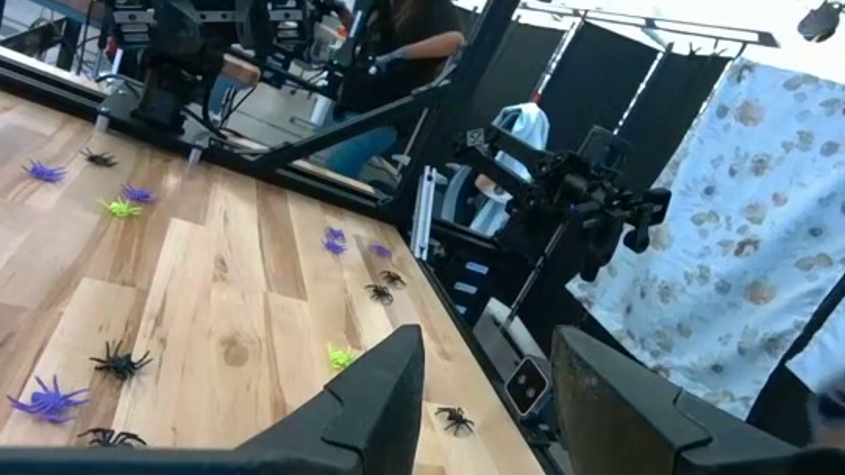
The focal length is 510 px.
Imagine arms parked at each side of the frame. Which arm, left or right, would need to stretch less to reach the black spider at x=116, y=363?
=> Left.
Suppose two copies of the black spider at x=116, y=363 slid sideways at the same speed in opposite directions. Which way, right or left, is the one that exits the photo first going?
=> Left.
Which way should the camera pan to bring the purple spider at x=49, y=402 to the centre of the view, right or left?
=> Left.
